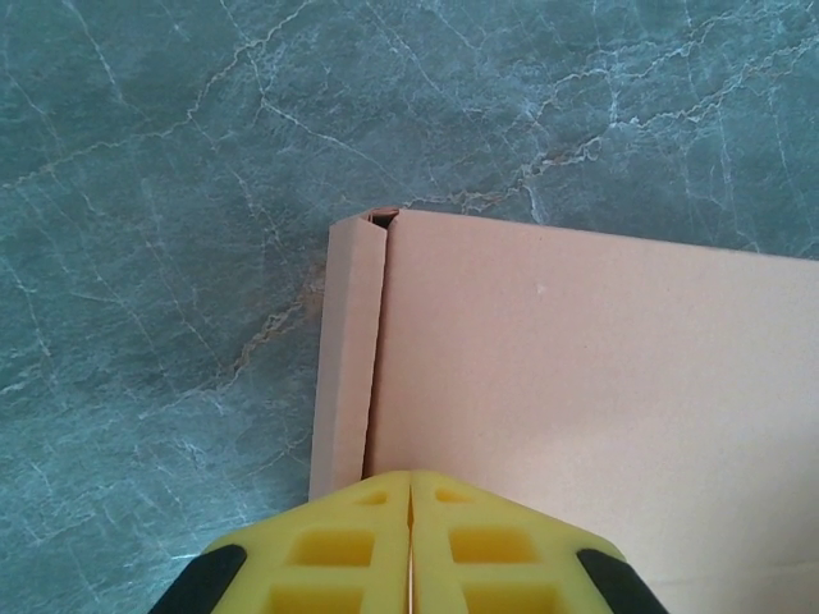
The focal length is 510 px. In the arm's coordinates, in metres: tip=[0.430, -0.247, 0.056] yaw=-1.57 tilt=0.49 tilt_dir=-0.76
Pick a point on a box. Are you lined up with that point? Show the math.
Box: pixel (621, 384)
Going straight down, the gripper lands at: (357, 425)
Gap right in the picture ≈ 0.046 m
Gap up in the picture ≈ 0.017 m
Picture right, in the arm's axes = (cos(yaw), sin(yaw)) = (cos(-1.57), sin(-1.57)) = (0.001, -1.000)
Picture up, in the arm's axes = (-sin(yaw), cos(yaw)) = (1.000, 0.001)
Move = gap right × picture right + gap up × picture up = 0.046 × (0.001, -1.000) + 0.017 × (1.000, 0.001) = (0.017, -0.046) m
Target = tip + move = (0.430, -0.247) + (0.017, -0.046) = (0.447, -0.293) m
Distance to move = √(0.017² + (-0.046)²) = 0.049 m
Lined up (within 0.02 m)? 0.049 ≥ 0.02, so no
